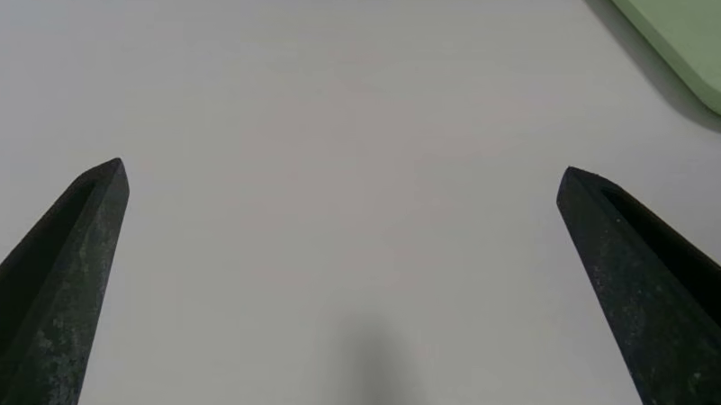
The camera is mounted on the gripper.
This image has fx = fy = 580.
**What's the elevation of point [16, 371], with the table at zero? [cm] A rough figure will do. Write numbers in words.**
Eleven centimetres

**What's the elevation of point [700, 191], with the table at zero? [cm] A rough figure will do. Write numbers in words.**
Zero centimetres

